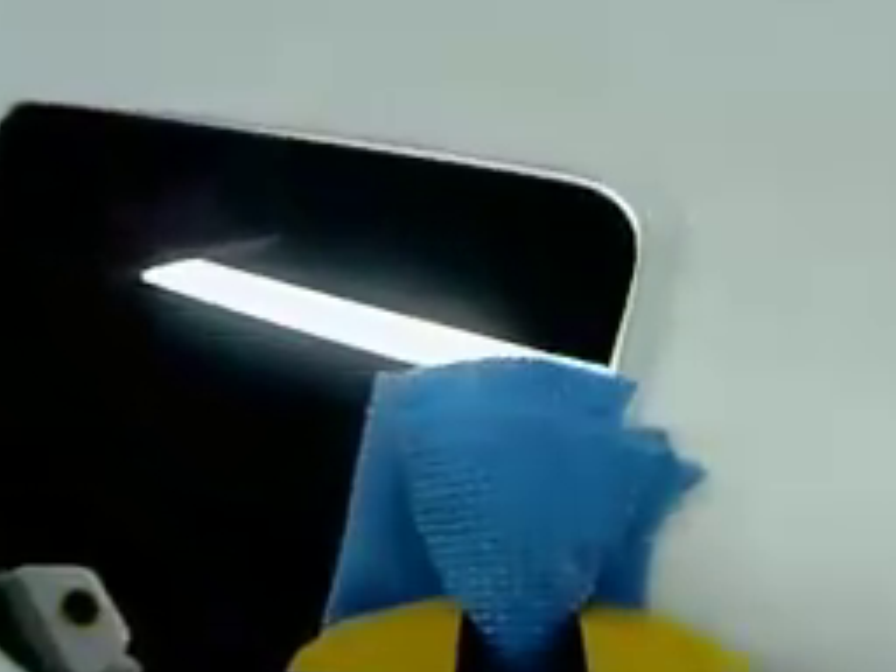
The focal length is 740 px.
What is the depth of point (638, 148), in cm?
15.7
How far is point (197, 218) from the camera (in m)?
0.178
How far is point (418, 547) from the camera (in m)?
0.109
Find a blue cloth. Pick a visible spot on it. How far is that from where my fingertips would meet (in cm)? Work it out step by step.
Where the fingertips would meet: pixel (546, 578), depth ~ 12.8 cm
Blue cloth: pixel (516, 502), depth ~ 10.4 cm
Forward = object depth - fingertip depth = 10.4 - 12.8 = -2.4 cm
Right of the fingertips ~ -0.7 cm
Down from the fingertips ~ -2.2 cm
Straight-line distance = sqrt(forward**2 + right**2 + down**2) = sqrt((-2.4)**2 + (-0.7)**2 + (-2.2)**2) = 3.3 cm
